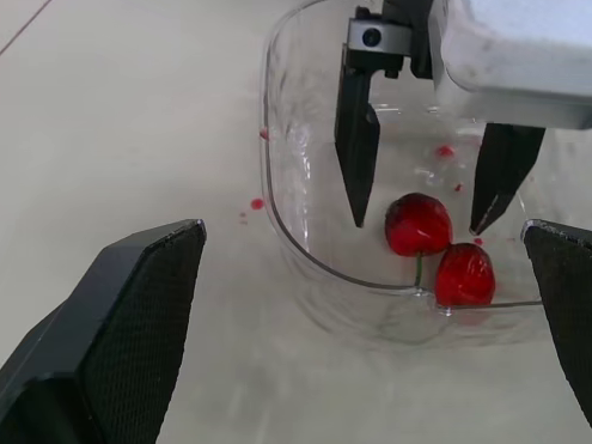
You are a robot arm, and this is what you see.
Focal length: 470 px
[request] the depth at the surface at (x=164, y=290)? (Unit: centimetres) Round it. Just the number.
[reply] 8
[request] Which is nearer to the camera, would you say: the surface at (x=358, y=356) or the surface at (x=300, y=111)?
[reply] surface at (x=358, y=356)
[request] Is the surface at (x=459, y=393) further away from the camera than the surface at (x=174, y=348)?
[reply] yes
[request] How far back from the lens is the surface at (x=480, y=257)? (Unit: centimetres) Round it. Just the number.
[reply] 20
